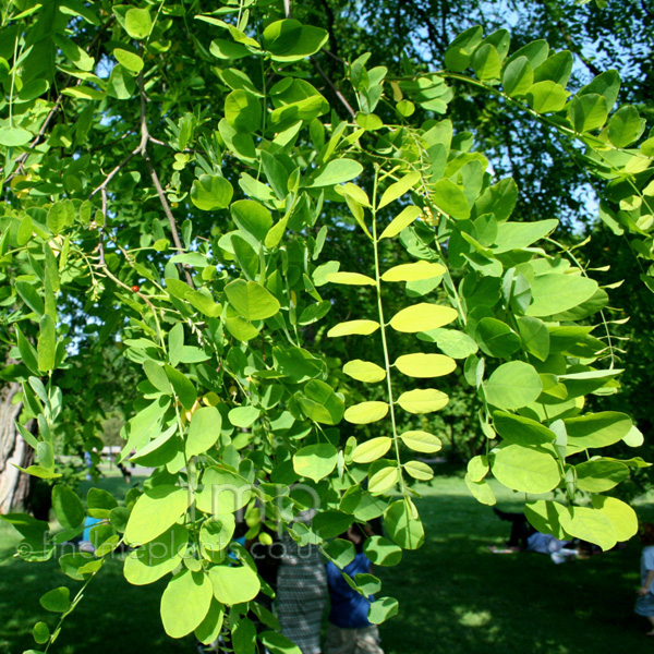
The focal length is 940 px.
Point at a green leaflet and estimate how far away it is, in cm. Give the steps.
Location: (559, 293)
Edges: (527, 310), (596, 282)
Apparent span = sqrt((596 - 527)^2 + (310 - 282)^2) = 74 px
Real span ≈ 4.1 cm
Depth = focal length * real span / apparent span = 940 * 4.1 / 74 = 52.1 cm
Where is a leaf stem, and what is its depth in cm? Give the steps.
Location: (384, 339)
Edges: (377, 166), (403, 493)
Apparent span = sqrt((403 - 377)^2 + (493 - 166)^2) = 328 px
Real span ≈ 18.2 cm
Depth = focal length * real span / apparent span = 940 * 18.2 / 328 = 52.2 cm
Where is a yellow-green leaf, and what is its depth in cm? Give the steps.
Location: (422, 317)
Edges: (390, 323), (456, 312)
Apparent span = sqrt((456 - 390)^2 + (323 - 312)^2) = 67 px
Real span ≈ 3.7 cm
Depth = focal length * real span / apparent span = 940 * 3.7 / 67 = 51.9 cm
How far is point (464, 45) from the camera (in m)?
0.733
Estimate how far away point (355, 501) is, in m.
0.545
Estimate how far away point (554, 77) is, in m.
0.648
